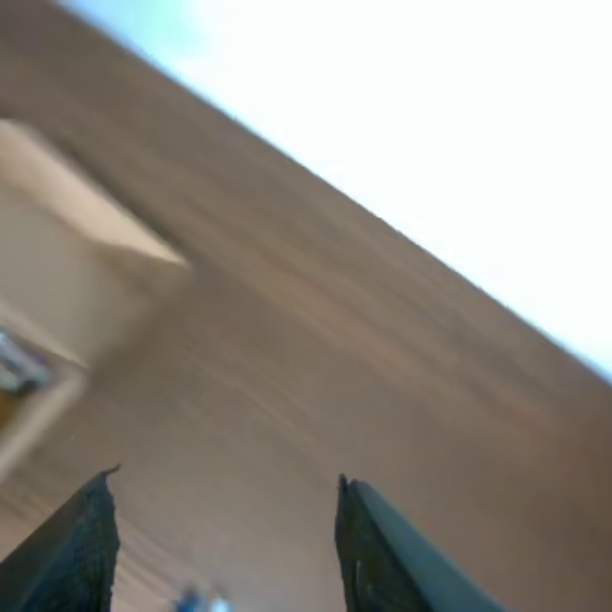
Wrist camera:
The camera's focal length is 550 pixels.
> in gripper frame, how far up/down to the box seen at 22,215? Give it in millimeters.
60 down
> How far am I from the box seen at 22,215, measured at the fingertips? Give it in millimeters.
450
